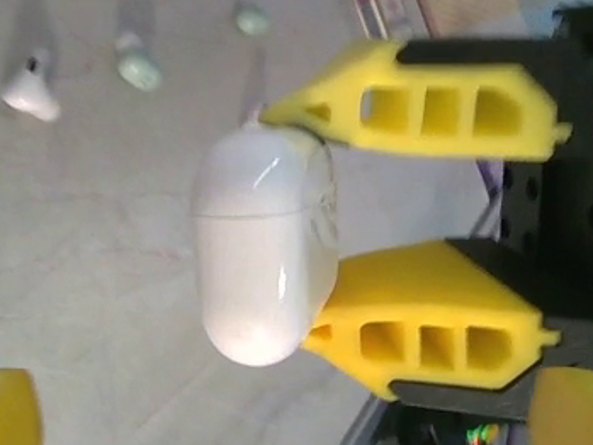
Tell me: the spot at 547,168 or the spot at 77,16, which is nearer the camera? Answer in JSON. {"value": "spot at 547,168"}
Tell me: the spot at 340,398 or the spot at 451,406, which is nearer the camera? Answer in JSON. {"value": "spot at 451,406"}
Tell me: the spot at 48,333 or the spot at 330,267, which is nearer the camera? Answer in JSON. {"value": "spot at 330,267"}
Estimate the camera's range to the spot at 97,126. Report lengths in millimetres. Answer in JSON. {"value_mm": 283}
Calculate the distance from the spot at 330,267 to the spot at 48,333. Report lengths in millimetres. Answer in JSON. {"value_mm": 142}
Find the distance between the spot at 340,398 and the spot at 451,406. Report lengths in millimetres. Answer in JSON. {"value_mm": 239}
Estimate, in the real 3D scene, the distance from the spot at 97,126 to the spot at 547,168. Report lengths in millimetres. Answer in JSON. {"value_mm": 185}
